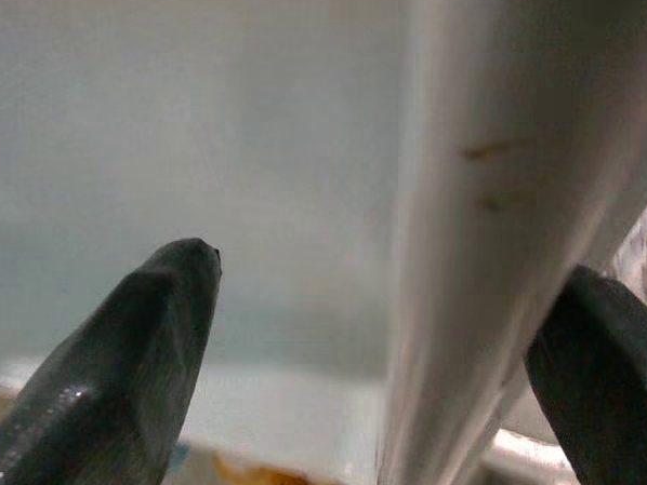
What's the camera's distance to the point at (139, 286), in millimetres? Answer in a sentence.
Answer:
The point at (139, 286) sits about 70 mm away.
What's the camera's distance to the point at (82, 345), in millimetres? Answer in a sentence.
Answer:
The point at (82, 345) sits about 60 mm away.
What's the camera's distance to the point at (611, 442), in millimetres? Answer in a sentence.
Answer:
The point at (611, 442) sits about 67 mm away.
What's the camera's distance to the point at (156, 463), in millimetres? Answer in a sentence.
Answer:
The point at (156, 463) sits about 69 mm away.
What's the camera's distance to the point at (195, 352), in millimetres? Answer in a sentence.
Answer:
The point at (195, 352) sits about 84 mm away.
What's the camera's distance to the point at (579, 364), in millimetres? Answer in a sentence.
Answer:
The point at (579, 364) sits about 74 mm away.
